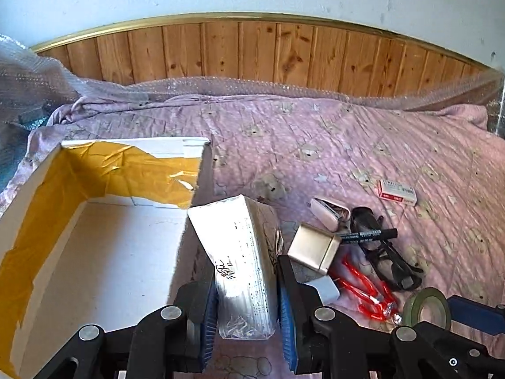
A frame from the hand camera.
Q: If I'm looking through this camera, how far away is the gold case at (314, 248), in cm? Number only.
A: 29.1
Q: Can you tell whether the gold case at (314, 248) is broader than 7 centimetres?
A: No.
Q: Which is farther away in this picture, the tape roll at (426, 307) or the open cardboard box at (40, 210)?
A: open cardboard box
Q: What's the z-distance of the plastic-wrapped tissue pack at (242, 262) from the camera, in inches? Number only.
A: 3.6
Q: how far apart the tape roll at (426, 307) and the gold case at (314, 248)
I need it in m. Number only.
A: 0.148
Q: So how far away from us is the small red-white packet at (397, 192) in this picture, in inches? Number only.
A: 15.9
